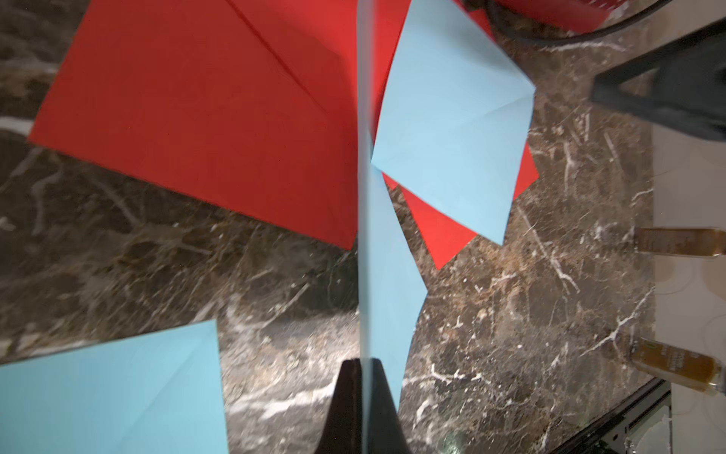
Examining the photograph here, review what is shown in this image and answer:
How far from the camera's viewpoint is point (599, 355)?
0.378 meters

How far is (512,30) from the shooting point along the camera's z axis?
288 mm

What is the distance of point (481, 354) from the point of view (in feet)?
0.883

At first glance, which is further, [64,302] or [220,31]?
[220,31]

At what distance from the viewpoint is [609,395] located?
1.291 feet

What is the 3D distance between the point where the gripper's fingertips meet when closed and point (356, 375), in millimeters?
14

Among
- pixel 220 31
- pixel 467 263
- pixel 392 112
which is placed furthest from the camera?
pixel 467 263

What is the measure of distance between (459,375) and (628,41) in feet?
1.879

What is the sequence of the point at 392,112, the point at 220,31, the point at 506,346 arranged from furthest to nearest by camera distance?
the point at 506,346
the point at 392,112
the point at 220,31

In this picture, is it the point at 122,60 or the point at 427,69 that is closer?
the point at 122,60

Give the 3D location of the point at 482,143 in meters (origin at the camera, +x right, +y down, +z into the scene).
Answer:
(0.129, -0.082, 0.268)

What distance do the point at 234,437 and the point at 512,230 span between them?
31.3cm

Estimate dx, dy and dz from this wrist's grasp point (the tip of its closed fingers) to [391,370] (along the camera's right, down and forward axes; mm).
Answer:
(26, 64, 120)

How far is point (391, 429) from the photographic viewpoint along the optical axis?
0.063m

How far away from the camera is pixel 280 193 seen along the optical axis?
18.0cm

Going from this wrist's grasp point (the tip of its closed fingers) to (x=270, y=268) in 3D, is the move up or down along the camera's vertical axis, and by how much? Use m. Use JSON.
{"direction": "up", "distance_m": 0.023}

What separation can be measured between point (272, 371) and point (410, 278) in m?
0.128

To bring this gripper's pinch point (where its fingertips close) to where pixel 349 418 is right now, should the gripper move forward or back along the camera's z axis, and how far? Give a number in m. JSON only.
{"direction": "back", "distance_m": 0.029}

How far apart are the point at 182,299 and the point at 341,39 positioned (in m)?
0.207

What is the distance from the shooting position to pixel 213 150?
0.162 meters

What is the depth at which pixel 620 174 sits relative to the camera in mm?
407

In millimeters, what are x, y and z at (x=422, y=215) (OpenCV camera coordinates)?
(57, -10, 234)

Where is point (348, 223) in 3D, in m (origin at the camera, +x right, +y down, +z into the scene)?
(-0.009, -0.003, 0.202)

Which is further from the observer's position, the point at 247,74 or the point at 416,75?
the point at 416,75

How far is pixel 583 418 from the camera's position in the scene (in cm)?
36.1

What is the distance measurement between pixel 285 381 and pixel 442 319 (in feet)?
0.486

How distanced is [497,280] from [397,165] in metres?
0.169
